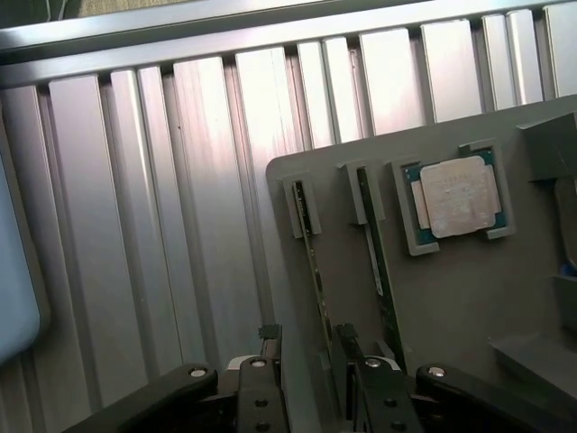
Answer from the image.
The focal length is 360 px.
Question: Depth of the ram at [311, 253] from the viewer? Report lengths in cm. Round it. Use a full sentence.
Answer: In this image, the depth of the ram at [311, 253] is roughly 20 centimetres.

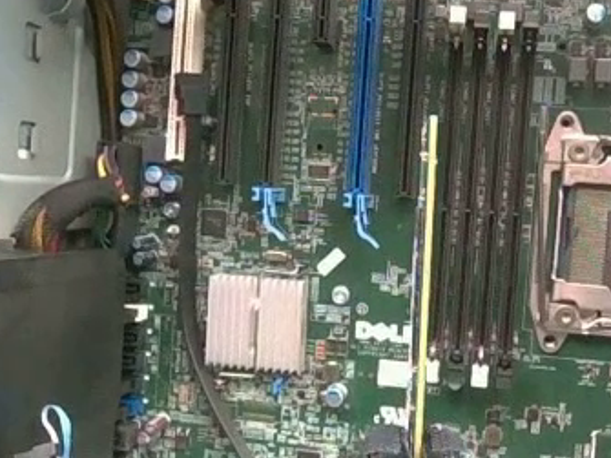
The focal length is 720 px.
Question: Depth of the point at [307, 70] from the viewer? Report lengths in cm. Round it. Use a full sentence.
Answer: In this image, the depth of the point at [307, 70] is roughly 33 centimetres.

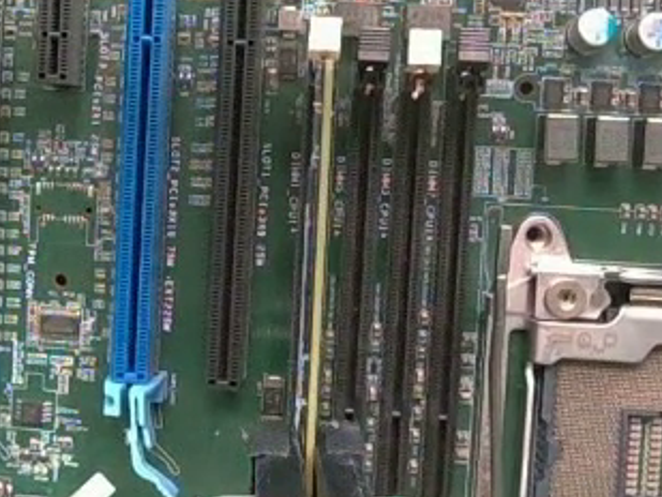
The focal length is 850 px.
Question: Depth of the point at [264, 3] from the viewer? Report lengths in cm. Round it. Use a full sentence.
Answer: In this image, the depth of the point at [264, 3] is roughly 18 centimetres.

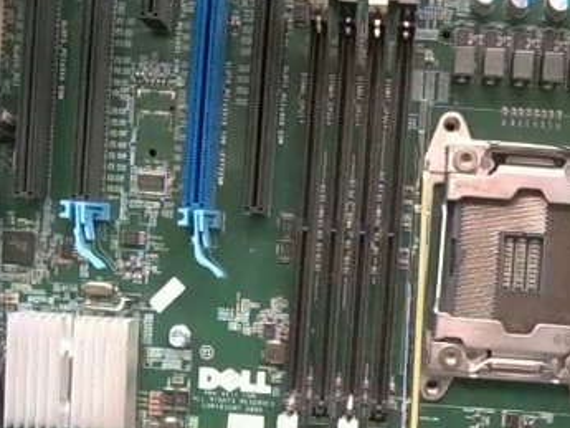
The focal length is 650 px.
Question: Depth of the point at [80, 326] from the viewer? Report lengths in cm. Round it. Use a full sentence.
Answer: In this image, the depth of the point at [80, 326] is roughly 24 centimetres.

